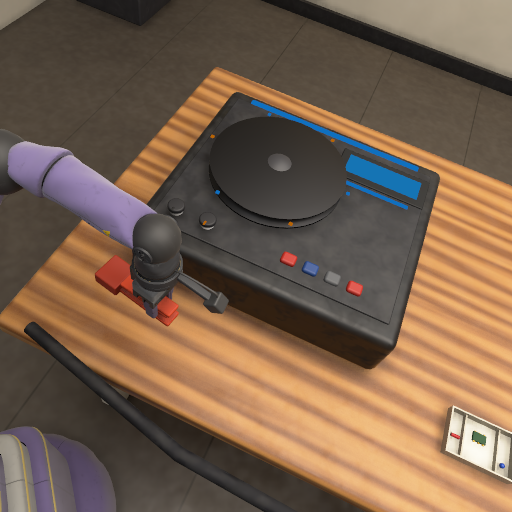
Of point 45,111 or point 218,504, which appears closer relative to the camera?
point 218,504

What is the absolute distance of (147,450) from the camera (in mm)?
1472

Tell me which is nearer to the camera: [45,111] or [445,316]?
[445,316]

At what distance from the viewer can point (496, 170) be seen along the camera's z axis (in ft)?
8.15

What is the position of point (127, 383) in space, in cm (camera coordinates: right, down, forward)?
(-23.5, 23.3, 84.1)

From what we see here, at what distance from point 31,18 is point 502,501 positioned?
304.4 cm

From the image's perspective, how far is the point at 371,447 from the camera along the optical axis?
843mm

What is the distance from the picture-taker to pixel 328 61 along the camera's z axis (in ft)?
9.21

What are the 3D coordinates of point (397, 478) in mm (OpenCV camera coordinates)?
(252, 397, 820)

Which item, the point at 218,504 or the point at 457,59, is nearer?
the point at 218,504

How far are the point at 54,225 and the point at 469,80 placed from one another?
8.581 feet

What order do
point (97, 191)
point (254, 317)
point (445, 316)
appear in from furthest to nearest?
point (445, 316)
point (254, 317)
point (97, 191)

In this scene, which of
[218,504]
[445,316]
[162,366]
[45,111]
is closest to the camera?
[162,366]

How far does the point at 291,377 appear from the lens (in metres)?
0.89

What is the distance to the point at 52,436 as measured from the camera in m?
1.29

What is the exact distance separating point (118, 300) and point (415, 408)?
0.62 metres

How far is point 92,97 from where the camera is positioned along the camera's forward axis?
2.32 m

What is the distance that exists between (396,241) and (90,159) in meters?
1.61

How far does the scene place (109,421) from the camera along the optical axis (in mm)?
1502

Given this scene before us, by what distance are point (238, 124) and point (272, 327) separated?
45.0cm

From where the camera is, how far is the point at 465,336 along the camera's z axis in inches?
39.48

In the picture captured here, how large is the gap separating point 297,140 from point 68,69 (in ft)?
6.25

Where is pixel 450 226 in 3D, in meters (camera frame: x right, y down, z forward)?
(0.497, -0.075, 1.176)
